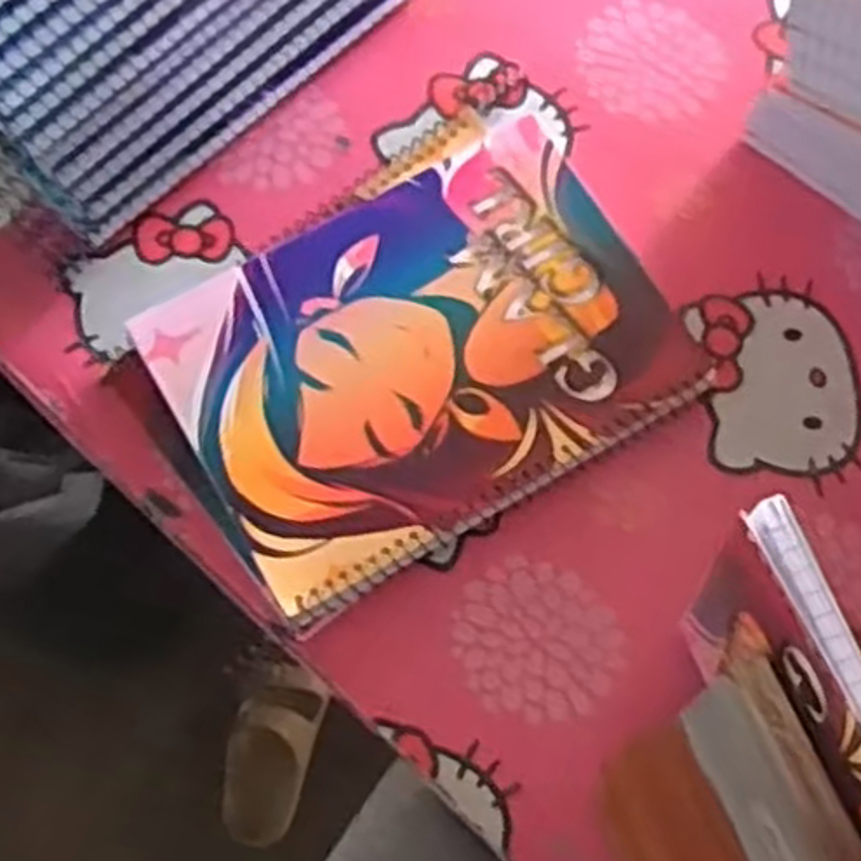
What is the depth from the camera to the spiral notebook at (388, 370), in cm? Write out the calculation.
Edge pixels: (213, 485), (624, 241)
Actual size across the line of sight ≈ 20.0 cm
Size in the image = √((624 - 213)² + (485 - 241)²) = 478 px
Focal length ≈ 1110 px
Distance from the camera = focal length × actual size / size in the image = 1110 × 20.0 / 478 = 46.4 cm
